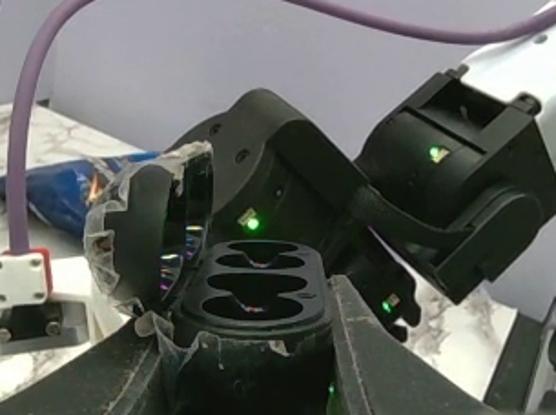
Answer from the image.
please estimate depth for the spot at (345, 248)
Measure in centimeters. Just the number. 29.0
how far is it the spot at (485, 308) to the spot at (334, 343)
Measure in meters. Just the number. 0.691
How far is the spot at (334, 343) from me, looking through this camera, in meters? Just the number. 0.104
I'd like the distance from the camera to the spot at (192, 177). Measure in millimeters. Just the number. 120
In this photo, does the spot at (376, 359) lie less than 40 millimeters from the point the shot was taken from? nope
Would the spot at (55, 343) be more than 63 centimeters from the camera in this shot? nope
